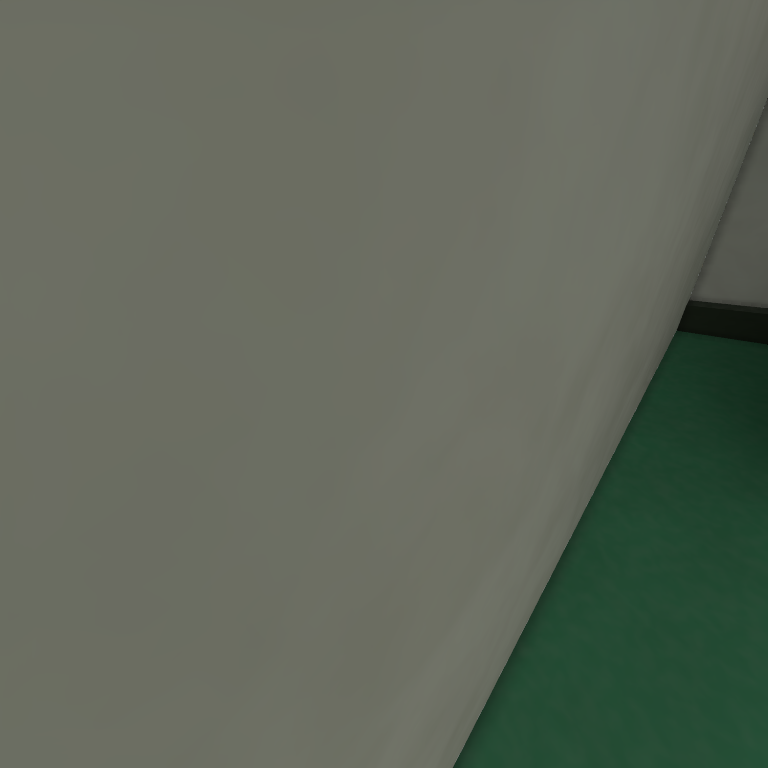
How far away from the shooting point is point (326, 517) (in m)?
0.157

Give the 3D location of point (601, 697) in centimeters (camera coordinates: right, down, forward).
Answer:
(58.1, 83.7, 85.4)

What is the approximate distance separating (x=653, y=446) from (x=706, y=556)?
493 mm

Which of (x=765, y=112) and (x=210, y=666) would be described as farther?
(x=765, y=112)

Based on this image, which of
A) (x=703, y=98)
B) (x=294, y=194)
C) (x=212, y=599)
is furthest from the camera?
(x=703, y=98)

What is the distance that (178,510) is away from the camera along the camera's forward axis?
103 millimetres

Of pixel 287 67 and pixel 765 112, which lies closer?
pixel 287 67

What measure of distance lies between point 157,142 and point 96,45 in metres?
0.016

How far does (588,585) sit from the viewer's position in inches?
41.75

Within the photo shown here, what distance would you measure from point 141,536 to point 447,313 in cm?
16.0

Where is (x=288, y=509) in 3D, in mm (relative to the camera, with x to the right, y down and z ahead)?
(-41, 54, 137)

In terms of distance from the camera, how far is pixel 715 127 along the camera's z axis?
650mm

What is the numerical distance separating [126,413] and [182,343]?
23mm

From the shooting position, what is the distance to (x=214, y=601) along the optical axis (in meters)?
0.124

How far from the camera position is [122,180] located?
7.1 centimetres

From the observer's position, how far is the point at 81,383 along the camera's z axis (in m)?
0.077

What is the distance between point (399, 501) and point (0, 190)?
0.198 meters

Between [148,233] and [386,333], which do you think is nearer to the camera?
[148,233]

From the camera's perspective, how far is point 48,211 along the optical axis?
2.56 inches

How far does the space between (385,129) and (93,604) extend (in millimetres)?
179

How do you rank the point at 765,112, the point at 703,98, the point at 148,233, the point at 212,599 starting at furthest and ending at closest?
the point at 765,112
the point at 703,98
the point at 212,599
the point at 148,233

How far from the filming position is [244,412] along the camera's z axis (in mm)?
109

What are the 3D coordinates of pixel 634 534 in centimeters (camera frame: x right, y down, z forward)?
(90.9, 54.6, 116.0)
